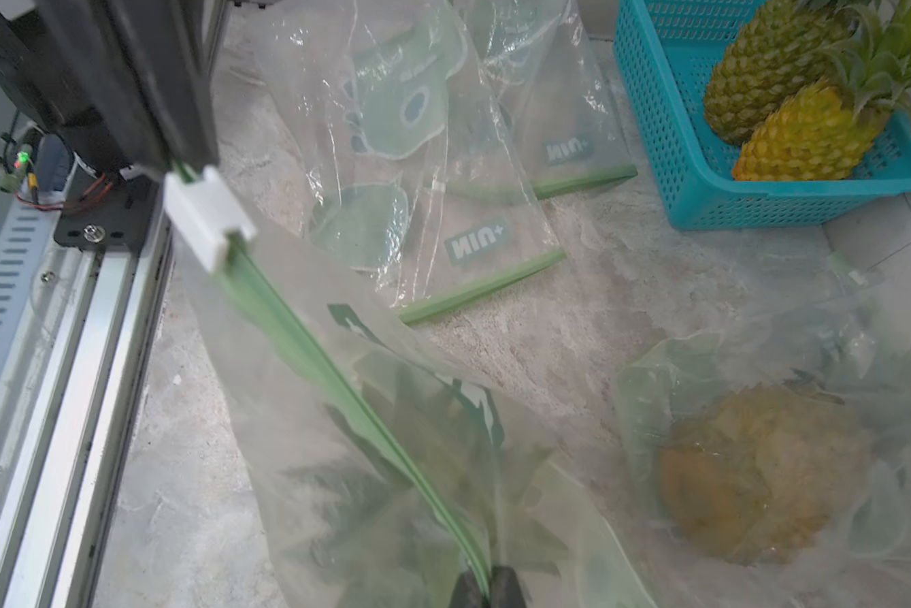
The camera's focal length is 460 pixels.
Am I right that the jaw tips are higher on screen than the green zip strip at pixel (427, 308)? no
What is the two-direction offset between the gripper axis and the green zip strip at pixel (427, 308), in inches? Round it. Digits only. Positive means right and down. (-2, 4)
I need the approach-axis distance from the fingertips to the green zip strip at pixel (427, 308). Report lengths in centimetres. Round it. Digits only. 34
